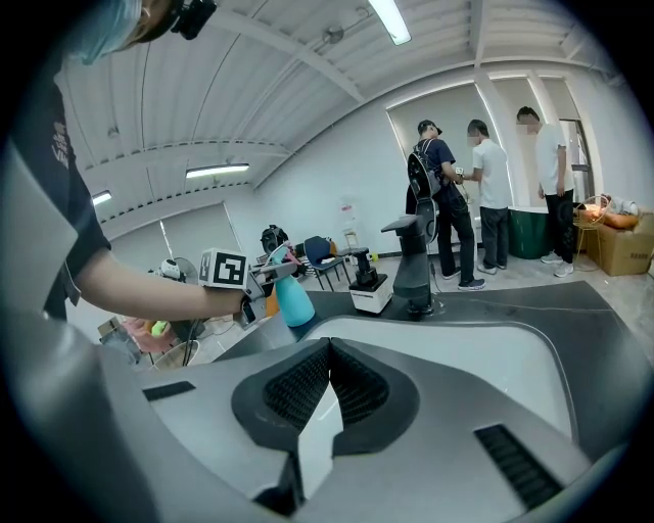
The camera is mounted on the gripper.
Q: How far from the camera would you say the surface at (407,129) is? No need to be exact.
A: around 1.9 meters
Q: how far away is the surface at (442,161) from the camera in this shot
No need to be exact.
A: around 1.0 meters
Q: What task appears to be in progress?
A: A person appears to be operating hand-held gripper equipment at a sink counter.
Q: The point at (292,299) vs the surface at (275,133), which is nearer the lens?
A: the point at (292,299)
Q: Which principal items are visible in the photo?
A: Gripper, sink, faucet, marker cube, teal object, chair, backpack, cardboard box
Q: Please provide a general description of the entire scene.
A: The photo shows a bright indoor room with white walls, a ribbed ceiling and strip lights, seen past a grey gripper above a dark countertop with a white sink. A person's arm extends from the left beside a cube bearing a black-and-white marker, near a teal object. Three people stand in the background, one of them wearing a backpack, with a cardboard box to their right.
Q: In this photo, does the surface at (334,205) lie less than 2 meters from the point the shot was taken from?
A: no
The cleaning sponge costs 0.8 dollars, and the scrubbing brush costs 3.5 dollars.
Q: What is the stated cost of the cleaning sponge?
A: 0.8 dollars
